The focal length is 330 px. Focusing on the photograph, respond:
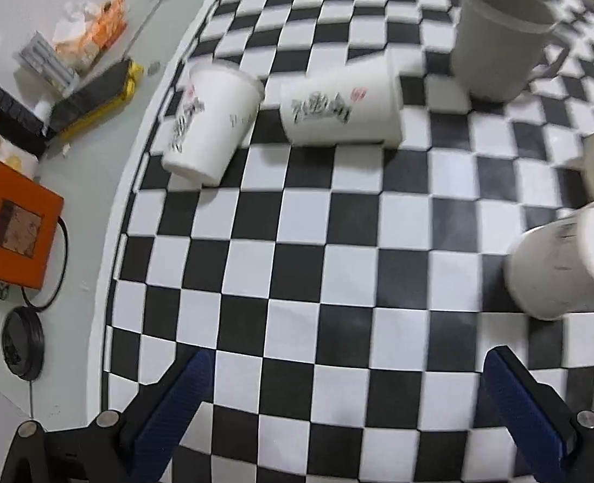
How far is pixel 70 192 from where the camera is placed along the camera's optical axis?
1.090 ft

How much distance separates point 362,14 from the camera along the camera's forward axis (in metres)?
0.31

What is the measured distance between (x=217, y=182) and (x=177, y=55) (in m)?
0.22

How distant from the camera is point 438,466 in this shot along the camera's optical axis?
179 mm

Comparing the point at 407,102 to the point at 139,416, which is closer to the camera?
the point at 139,416

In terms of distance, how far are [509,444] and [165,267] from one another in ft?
0.99

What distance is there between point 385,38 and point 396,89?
5.75 inches

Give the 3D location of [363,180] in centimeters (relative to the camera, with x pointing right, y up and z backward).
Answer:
(5.0, 4.7, -25.0)

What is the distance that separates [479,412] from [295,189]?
0.21 m

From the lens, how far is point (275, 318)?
0.23 metres

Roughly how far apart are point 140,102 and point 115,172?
9.1 cm

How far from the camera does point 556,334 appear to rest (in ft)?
0.60

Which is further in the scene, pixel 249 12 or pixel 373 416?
pixel 249 12

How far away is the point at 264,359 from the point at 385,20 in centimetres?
35.3

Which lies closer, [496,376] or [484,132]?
[496,376]

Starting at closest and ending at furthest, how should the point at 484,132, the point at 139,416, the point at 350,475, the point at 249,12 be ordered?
1. the point at 139,416
2. the point at 350,475
3. the point at 484,132
4. the point at 249,12

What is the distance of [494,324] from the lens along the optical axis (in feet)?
0.65

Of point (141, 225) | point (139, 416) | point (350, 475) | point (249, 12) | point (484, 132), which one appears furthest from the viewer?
point (249, 12)

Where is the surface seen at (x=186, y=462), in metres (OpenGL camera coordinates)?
(-0.095, -0.173, -0.217)

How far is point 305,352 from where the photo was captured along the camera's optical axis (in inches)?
8.80

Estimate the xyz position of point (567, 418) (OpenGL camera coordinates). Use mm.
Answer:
(67, -45, -55)

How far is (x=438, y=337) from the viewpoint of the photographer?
20.6 cm

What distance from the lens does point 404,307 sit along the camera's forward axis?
0.22 metres
